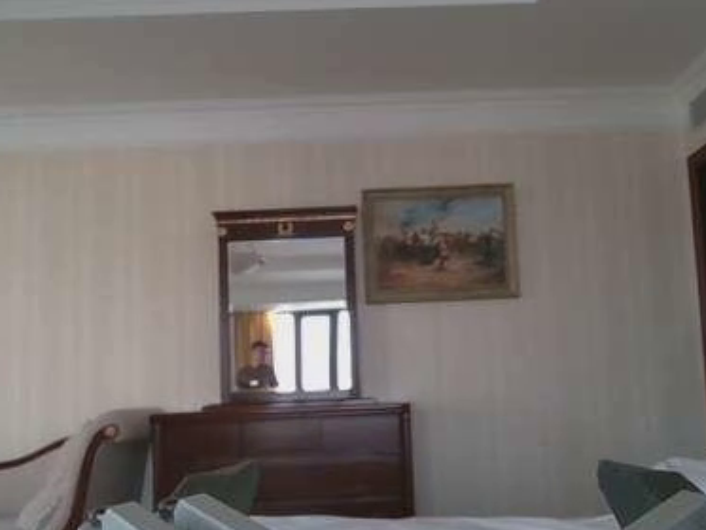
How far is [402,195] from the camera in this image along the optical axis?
3935mm

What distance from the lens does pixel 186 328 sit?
3.86 m

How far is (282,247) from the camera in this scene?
12.685 ft

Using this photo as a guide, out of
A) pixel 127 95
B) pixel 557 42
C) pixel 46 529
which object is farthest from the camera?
pixel 127 95

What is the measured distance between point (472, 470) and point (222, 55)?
2.33 metres

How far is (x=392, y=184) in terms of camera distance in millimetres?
3953

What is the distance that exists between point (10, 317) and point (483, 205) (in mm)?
2506

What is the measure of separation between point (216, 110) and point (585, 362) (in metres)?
2.33

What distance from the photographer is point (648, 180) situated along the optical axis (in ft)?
12.85

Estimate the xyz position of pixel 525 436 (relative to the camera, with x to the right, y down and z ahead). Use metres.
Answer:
(0.880, 0.873, 3.718)

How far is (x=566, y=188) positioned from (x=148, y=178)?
220.0 cm

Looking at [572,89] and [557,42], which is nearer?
[557,42]

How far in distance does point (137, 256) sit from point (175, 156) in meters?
0.56

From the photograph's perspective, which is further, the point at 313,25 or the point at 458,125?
the point at 458,125

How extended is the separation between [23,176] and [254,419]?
1851 mm

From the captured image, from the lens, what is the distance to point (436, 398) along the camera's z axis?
376.4cm

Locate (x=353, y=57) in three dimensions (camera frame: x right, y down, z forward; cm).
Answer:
(0.7, -96.1, 353.1)

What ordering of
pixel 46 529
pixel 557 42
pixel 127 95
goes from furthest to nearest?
pixel 127 95, pixel 557 42, pixel 46 529

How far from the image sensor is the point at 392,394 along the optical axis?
3.77 meters

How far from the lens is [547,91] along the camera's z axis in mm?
3972

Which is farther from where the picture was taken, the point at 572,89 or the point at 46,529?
the point at 572,89

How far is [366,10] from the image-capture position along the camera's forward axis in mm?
3101

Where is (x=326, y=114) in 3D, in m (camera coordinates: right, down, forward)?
(-0.132, -0.792, 4.009)
